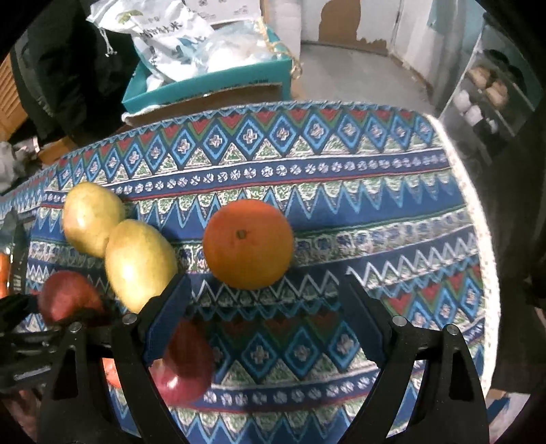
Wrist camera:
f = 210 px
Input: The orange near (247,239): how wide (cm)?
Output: 6.3
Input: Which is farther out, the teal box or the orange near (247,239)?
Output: teal box
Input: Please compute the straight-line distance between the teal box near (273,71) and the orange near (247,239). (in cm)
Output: 35.9
